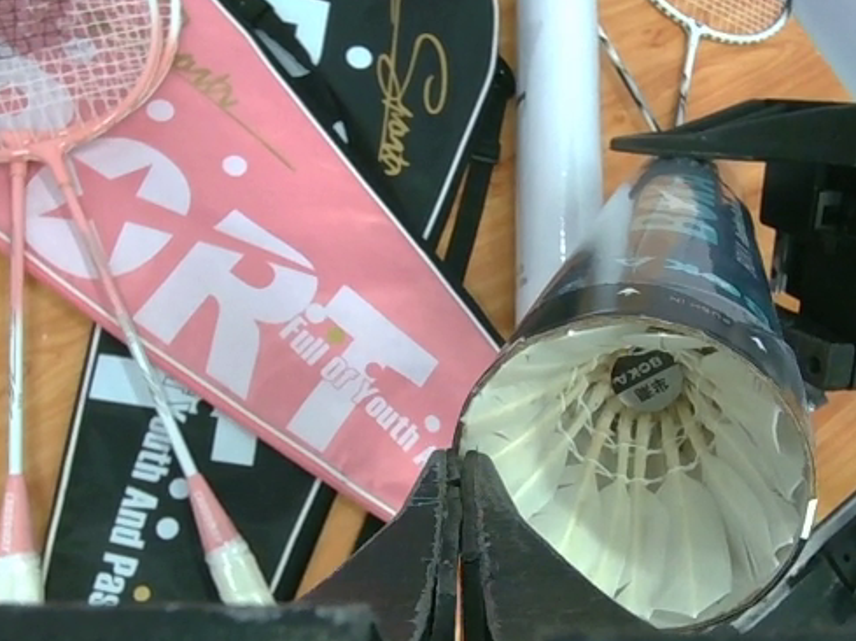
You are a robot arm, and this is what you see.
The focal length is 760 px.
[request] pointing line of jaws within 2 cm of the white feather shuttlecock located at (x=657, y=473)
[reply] No.
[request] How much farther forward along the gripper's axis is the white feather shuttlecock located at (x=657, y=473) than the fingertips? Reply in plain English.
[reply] Roughly 0.5 cm ahead of the tips.
